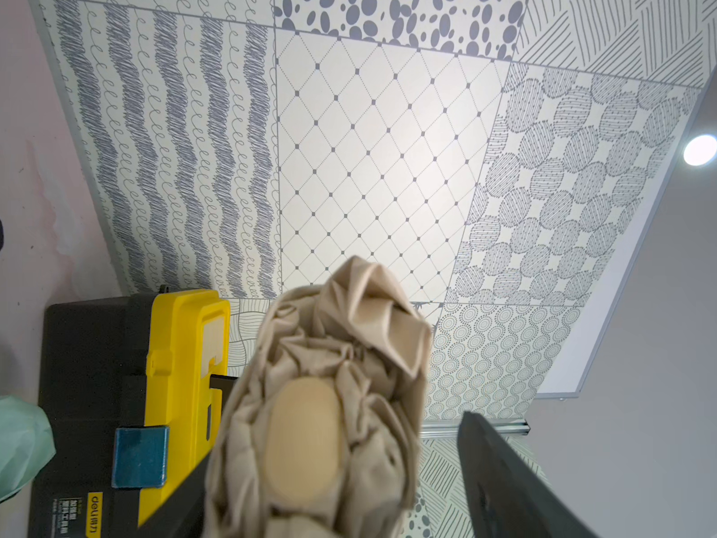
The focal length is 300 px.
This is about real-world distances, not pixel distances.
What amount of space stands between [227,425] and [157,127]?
19.71 inches

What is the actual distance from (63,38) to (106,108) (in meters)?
0.08

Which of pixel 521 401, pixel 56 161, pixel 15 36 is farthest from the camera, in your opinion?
pixel 521 401

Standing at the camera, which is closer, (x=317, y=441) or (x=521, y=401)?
(x=317, y=441)

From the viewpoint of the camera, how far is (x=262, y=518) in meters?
0.06

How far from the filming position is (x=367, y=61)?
0.42m

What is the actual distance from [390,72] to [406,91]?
0.113ft

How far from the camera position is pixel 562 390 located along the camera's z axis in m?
1.02

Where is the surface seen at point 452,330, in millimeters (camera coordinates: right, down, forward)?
(215, 131, 690)

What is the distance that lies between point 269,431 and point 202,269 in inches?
21.87

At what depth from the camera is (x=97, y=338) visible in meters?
0.37

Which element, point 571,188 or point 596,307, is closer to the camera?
point 571,188

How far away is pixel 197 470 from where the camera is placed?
0.07 meters

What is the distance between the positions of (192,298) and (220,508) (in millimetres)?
412

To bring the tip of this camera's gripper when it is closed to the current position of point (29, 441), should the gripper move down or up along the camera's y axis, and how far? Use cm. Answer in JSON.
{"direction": "down", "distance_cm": 9.4}

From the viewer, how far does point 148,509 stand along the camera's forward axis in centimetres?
36.3

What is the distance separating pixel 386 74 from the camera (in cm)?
43.0

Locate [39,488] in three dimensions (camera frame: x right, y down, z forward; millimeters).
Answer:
(-380, 245, 367)

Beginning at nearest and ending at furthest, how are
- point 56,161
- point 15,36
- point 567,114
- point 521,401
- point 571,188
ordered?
point 15,36
point 56,161
point 567,114
point 571,188
point 521,401

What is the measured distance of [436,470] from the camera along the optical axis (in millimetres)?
773

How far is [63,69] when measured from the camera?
391 millimetres

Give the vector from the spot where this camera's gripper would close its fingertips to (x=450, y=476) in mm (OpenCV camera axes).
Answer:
(229, 438, 669)

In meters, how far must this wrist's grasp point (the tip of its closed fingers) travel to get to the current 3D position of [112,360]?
0.41

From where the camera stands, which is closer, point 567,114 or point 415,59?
point 415,59

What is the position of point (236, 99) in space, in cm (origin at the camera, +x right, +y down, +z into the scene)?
(-17.4, -22.7, 42.6)

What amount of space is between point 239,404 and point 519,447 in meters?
1.00

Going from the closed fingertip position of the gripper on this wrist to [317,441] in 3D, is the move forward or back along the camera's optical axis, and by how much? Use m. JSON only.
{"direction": "back", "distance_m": 0.030}
